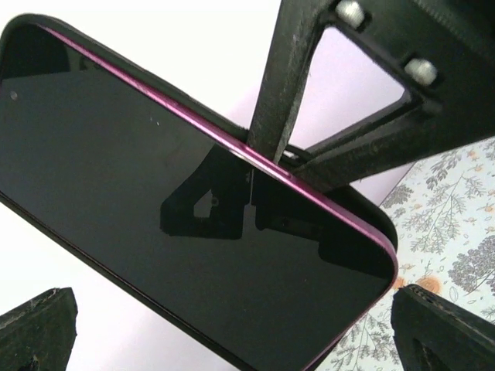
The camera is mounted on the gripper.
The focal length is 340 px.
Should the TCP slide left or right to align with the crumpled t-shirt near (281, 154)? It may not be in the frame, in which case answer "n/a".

n/a

